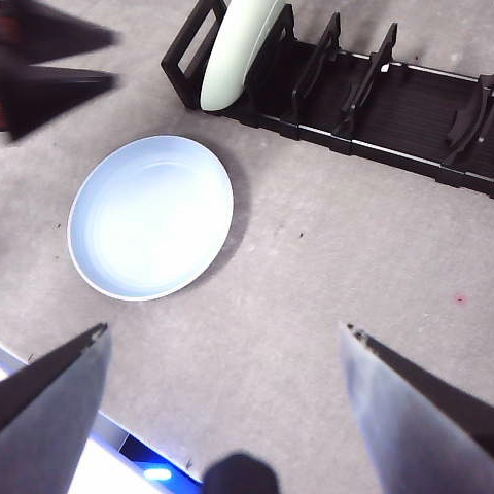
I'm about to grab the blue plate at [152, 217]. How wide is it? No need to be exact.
Around 20 centimetres.
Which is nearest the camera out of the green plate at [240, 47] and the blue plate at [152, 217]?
The green plate.
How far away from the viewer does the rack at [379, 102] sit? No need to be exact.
Around 50 centimetres.
